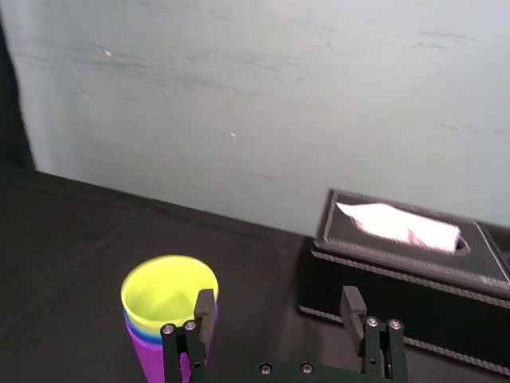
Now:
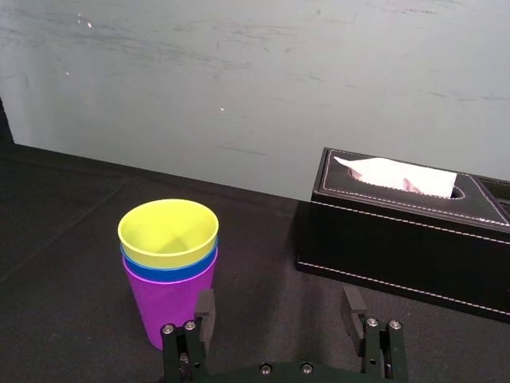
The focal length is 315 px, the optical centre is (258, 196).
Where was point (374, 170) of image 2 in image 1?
[376, 219]
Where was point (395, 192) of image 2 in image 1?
[397, 245]
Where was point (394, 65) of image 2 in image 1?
[404, 96]
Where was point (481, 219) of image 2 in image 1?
[483, 278]
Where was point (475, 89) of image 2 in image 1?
[487, 122]
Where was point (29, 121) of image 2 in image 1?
[49, 141]
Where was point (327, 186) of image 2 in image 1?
[330, 237]
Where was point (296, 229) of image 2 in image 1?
[300, 268]
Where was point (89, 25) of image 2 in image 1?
[107, 53]
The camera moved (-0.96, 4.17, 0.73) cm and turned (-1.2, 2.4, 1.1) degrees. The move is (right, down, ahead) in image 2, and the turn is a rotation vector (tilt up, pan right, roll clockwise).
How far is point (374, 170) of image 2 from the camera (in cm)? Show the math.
In image 1: (376, 219)
Lens distortion: small
Without the rotation = (376, 219) rotated by (1.2, -2.4, -1.1) degrees = (361, 210)
Shift in y = 210 − 170 = 40 px
Pixels from centre = 210 − 196 = 14 px
Depth = (focal length × move down − pixels from centre × move ahead) ÷ shift = (315 × 4.17 − 14 × 0.73) ÷ 40 = (1313.55 − 10.22) ÷ 40 = 1303.33 ÷ 40 = 32.6 cm
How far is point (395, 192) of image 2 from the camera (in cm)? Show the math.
In image 1: (397, 245)
Lens distortion: small
Without the rotation = (397, 245) rotated by (1.2, -2.4, -1.1) degrees = (382, 235)
Shift in y = 235 − 192 = 43 px
Pixels from centre = 235 − 196 = 39 px
Depth = (focal length × move down − pixels from centre × move ahead) ÷ shift = (315 × 4.17 − 39 × 0.73) ÷ 43 = (1313.55 − 28.47) ÷ 43 = 1285.08 ÷ 43 = 29.9 cm
